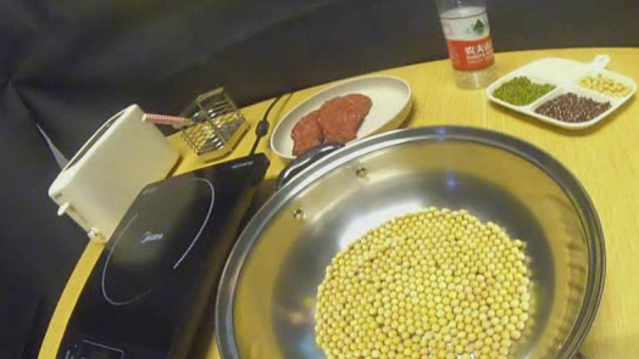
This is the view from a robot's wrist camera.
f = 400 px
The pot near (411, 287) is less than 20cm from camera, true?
No.
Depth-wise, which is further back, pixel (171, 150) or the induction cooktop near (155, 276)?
pixel (171, 150)
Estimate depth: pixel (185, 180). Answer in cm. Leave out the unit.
52.6
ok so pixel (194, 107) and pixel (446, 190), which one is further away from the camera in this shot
pixel (194, 107)
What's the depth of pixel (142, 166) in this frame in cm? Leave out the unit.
63.4
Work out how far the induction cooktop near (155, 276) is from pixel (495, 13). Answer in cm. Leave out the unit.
62.1
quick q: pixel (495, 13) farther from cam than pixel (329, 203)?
Yes.
